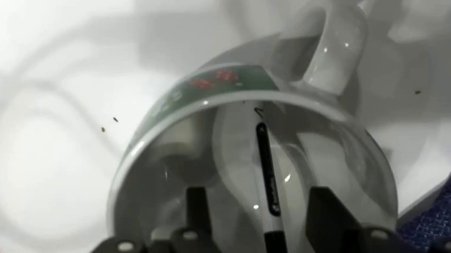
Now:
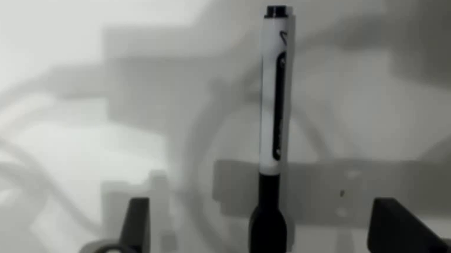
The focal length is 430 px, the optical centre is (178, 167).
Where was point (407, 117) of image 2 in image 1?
out of view
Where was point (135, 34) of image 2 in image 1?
out of view
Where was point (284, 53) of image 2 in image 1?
out of view
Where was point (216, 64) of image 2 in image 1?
out of view
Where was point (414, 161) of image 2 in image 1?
out of view
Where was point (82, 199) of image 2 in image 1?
out of view
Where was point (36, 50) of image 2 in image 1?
out of view
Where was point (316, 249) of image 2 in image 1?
out of view
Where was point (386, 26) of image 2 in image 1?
out of view
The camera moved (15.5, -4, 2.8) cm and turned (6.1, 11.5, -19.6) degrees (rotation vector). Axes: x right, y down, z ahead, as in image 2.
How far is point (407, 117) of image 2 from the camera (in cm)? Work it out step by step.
Same point in image 1: out of view, so can't triangulate
Estimated depth ≈ 21.0 cm
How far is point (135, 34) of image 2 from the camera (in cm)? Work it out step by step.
Same point in image 1: out of view, so can't triangulate
Estimated depth ≈ 19.4 cm
